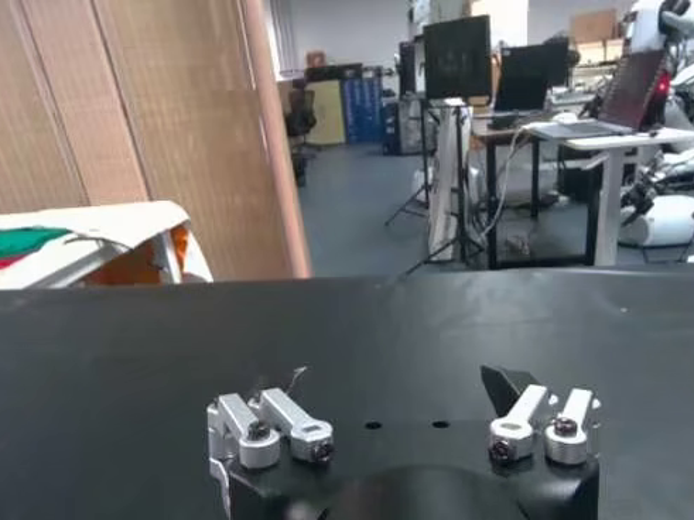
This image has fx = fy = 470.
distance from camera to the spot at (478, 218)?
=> 2.38 m.
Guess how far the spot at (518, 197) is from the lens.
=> 3.55 m.
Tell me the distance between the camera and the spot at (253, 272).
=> 2.11 m.
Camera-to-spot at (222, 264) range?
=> 2.04 m.
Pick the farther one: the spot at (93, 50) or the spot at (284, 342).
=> The spot at (93, 50).
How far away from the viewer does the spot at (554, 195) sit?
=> 3.54 m.
